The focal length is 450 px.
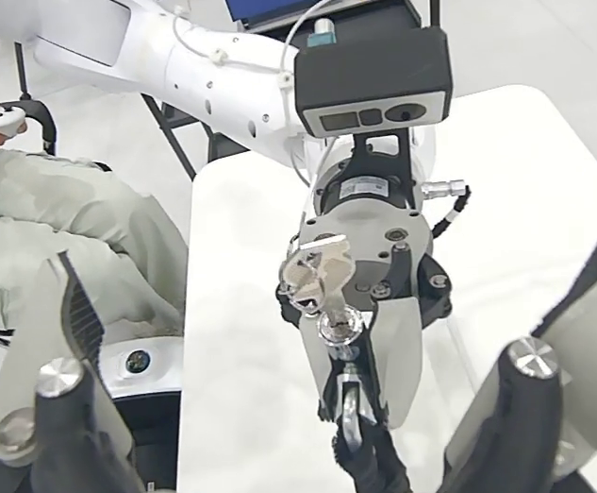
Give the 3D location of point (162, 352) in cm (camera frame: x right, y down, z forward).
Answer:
(-26.0, 19.8, 86.4)

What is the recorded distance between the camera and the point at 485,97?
69.0 cm

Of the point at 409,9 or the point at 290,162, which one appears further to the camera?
the point at 409,9

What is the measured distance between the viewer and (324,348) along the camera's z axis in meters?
0.191

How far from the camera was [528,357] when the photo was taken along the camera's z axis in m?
0.080

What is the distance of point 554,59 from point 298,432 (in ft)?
4.740

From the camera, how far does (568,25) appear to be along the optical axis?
1431 millimetres

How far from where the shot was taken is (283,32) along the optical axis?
1328 millimetres

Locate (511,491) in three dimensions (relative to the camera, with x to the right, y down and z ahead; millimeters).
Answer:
(31, 36, 64)

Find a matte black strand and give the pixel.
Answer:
(371,462)

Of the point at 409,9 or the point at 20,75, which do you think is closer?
the point at 409,9

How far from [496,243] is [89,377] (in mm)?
549

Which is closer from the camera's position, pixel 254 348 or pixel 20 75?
pixel 254 348

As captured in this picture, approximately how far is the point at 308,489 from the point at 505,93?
62.1 centimetres

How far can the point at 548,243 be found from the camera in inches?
20.83

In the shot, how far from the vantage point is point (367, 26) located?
1202mm

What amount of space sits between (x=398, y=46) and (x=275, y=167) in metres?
0.561

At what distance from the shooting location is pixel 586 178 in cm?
56.2
